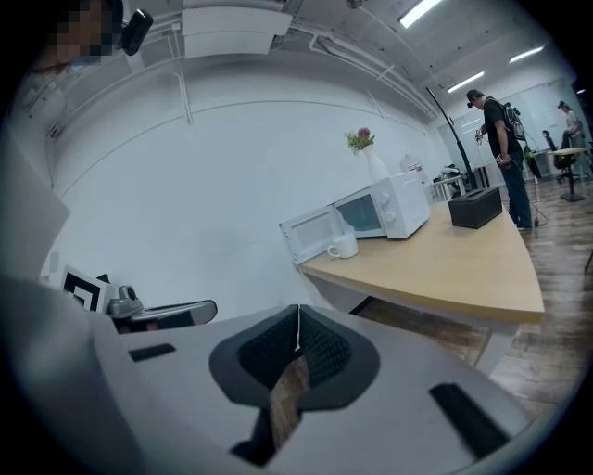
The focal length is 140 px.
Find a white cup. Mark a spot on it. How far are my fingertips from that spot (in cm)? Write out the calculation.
Where the fingertips would meet: pixel (291, 302), depth ≈ 10.7 cm
White cup: pixel (346, 246), depth ≈ 57.3 cm
Forward = object depth - fingertip depth = 57.3 - 10.7 = 46.6 cm
Right of the fingertips ≈ 20.4 cm
Down from the fingertips ≈ -1.2 cm
Distance = sqrt(forward^2 + right^2 + down^2) = sqrt(46.6^2 + 20.4^2 + (-1.2)^2) = 50.9 cm
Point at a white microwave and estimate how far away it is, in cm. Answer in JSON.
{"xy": [392, 208], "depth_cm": 47.9}
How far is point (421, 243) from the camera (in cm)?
40.0
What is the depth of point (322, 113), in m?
1.221
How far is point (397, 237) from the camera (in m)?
0.503
